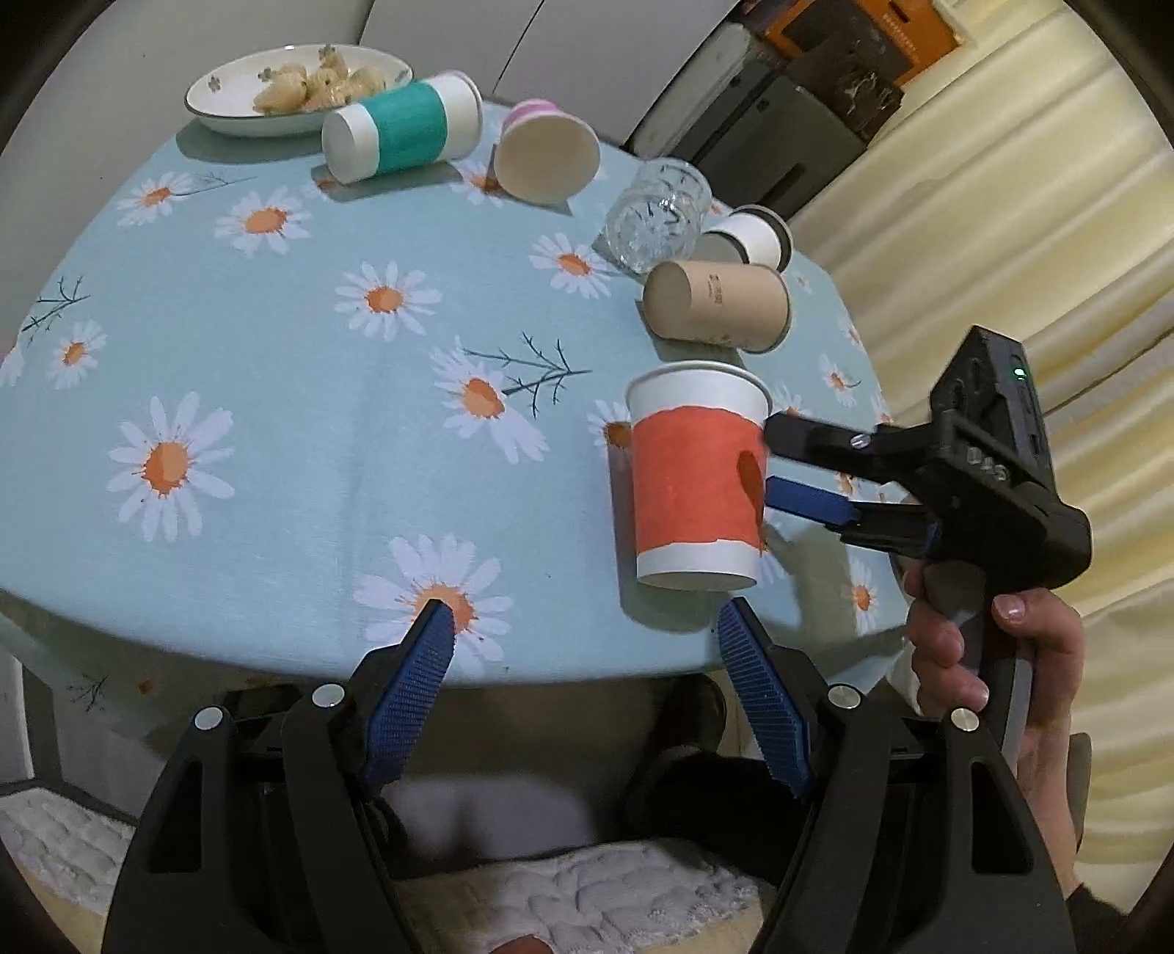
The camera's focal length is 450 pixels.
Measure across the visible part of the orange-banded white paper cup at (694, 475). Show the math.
True span ~ 5.9 cm
Opposite edges: (631, 472), (764, 479)
Span in pixels = sqrt((764 - 631)**2 + (479 - 472)**2) = 133 px
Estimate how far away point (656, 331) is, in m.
0.282
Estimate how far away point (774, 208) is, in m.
1.016
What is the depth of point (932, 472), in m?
0.123
